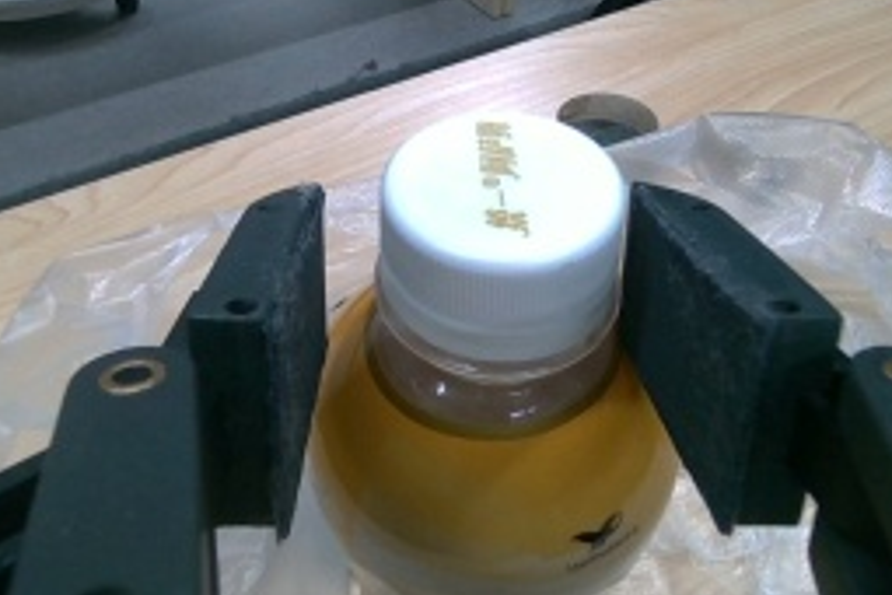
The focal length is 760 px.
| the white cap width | 1.0 in |
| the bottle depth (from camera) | 3.3 in |
